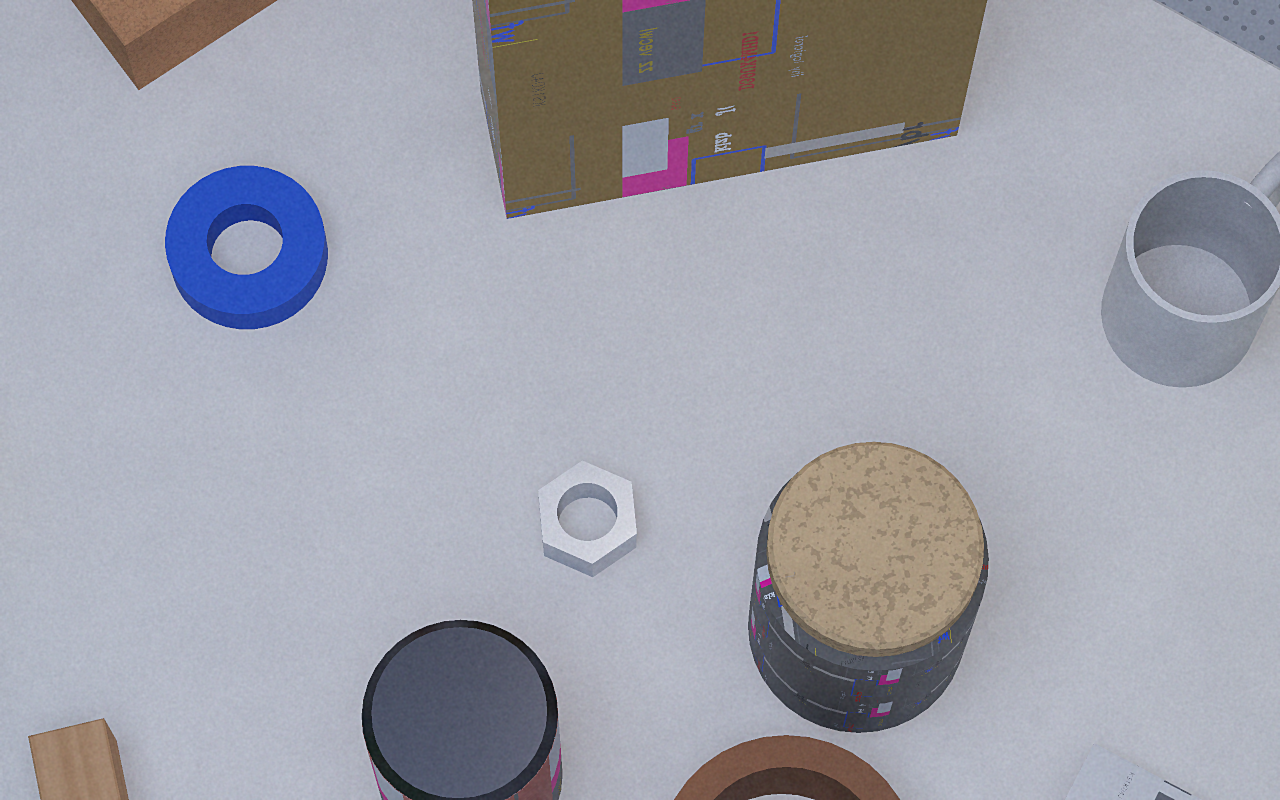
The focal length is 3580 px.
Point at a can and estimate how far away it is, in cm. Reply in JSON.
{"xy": [462, 717], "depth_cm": 134.4}
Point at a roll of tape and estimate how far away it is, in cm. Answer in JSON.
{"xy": [228, 208], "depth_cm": 150.9}
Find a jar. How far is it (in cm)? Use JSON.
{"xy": [866, 586], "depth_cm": 134.5}
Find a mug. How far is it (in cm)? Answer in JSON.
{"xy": [1196, 270], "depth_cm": 151.7}
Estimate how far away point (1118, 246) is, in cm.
152.5
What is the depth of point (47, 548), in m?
1.48
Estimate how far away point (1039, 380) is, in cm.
150.5
